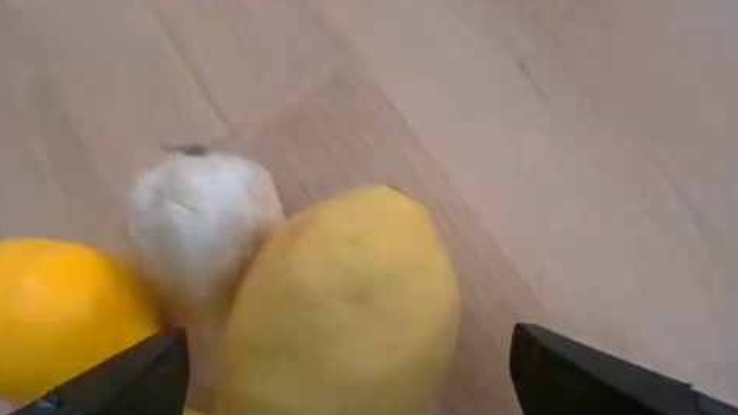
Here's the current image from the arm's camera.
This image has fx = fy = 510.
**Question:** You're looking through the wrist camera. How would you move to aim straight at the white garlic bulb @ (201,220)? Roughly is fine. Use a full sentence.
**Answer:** For a straight-on approach to the white garlic bulb @ (201,220), shift the end effector 3 cm to the left and 2 cm up.

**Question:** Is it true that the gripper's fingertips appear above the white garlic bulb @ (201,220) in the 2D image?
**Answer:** Nope.

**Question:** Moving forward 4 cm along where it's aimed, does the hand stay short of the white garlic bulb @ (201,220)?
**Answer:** Nope.

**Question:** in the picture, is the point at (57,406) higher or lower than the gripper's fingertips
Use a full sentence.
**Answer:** The point at (57,406) is lower in the picture.

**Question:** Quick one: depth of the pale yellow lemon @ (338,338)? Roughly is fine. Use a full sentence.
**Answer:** The pale yellow lemon @ (338,338) has a depth from the camera of 11 cm.

